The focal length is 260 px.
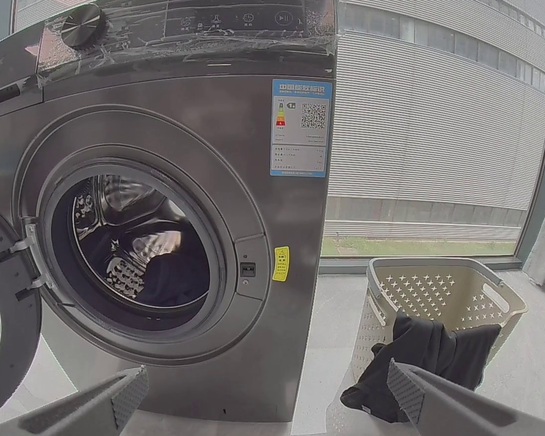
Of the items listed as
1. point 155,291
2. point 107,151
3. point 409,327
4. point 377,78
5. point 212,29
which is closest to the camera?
point 212,29

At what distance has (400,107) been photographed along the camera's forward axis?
3.339 ft

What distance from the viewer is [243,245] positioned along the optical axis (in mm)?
345

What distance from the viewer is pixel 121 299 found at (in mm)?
458

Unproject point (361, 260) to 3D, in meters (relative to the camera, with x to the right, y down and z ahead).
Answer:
(0.437, 0.203, 1.221)

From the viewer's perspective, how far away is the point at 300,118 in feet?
0.922

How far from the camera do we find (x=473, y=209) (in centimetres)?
120.1

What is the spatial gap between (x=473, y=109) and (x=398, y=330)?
1.202 meters

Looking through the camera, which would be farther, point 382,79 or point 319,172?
point 382,79

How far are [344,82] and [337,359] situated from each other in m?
1.034

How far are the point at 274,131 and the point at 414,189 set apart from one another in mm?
1096

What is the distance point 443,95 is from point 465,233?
75.1 centimetres

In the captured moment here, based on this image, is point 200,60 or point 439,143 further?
point 439,143

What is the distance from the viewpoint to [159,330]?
1.339 feet

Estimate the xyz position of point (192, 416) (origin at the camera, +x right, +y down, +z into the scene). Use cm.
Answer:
(-19.5, 48.5, 50.4)

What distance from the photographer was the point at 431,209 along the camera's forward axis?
46.89 inches

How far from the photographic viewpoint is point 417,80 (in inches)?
38.42

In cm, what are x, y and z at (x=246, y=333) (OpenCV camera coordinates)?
(-4.3, 18.8, 39.6)

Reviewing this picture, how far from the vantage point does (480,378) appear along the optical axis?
1.498ft

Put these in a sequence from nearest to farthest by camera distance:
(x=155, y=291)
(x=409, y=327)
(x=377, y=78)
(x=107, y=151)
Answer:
(x=107, y=151)
(x=409, y=327)
(x=155, y=291)
(x=377, y=78)

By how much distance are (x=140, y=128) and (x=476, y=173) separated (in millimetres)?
1486

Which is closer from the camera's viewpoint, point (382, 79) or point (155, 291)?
point (155, 291)

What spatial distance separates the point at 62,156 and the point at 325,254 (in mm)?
1127
